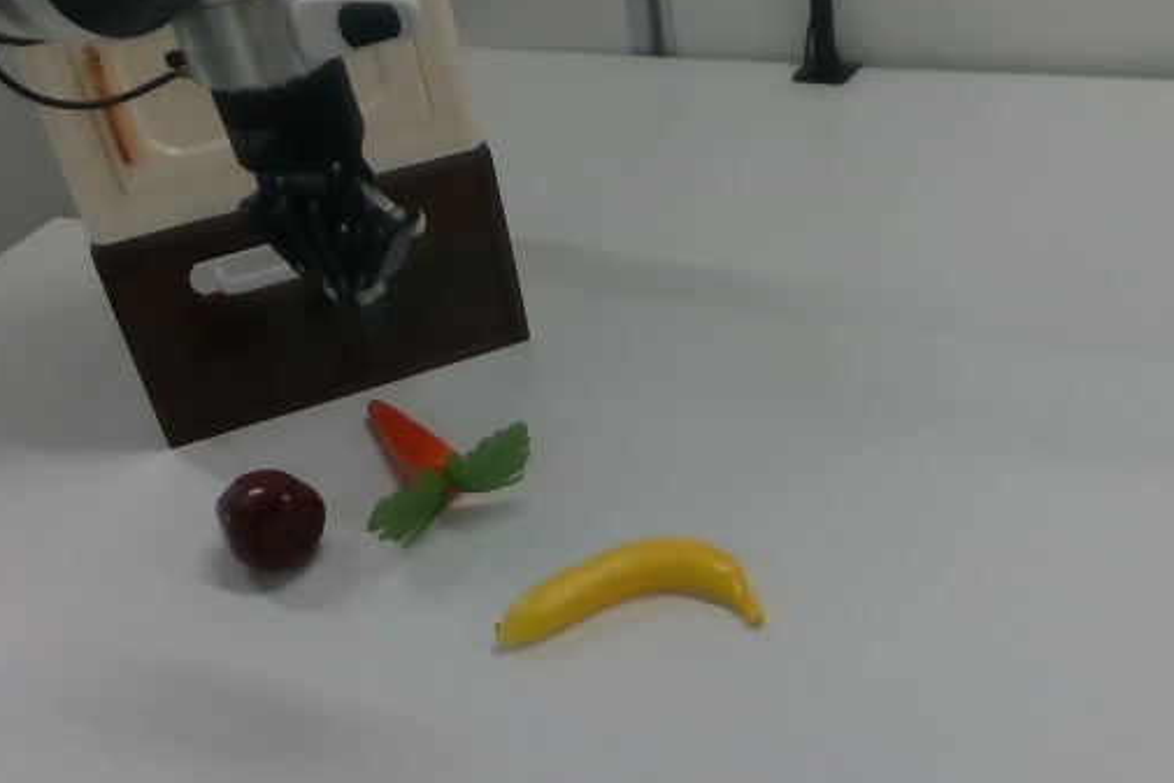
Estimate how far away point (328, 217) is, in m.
0.82
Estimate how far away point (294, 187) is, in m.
0.83
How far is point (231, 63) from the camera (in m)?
0.74
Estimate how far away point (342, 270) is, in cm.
84.6
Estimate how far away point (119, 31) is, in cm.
65.9
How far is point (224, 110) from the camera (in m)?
0.78
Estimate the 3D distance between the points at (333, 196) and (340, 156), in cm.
2.8
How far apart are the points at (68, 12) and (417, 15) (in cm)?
18.7
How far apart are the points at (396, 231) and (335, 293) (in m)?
0.09
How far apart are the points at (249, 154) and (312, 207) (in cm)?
4.8
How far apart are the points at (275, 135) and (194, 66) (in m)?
0.06
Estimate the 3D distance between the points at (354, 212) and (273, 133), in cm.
6.6
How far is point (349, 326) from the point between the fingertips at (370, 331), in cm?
1.5
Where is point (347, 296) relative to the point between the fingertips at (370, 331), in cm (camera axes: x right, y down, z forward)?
-0.8, -2.1, -2.8
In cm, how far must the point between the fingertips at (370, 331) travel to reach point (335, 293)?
3.6
